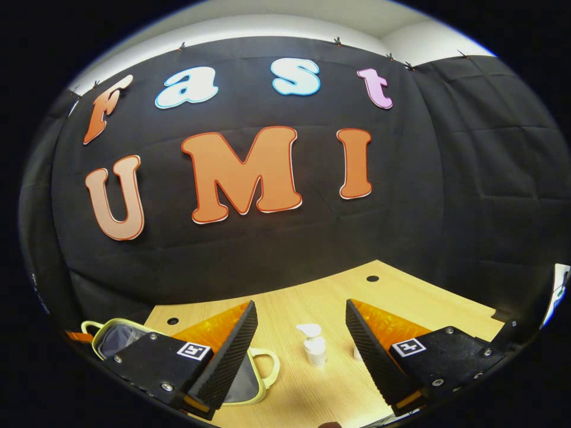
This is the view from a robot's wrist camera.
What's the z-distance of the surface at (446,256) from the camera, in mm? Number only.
763
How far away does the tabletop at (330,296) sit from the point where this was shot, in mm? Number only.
635
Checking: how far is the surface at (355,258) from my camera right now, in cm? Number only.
79.7
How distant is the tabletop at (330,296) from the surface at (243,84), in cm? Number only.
90.2
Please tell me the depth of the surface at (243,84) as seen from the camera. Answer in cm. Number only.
47.3
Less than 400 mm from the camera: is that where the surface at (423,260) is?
No.
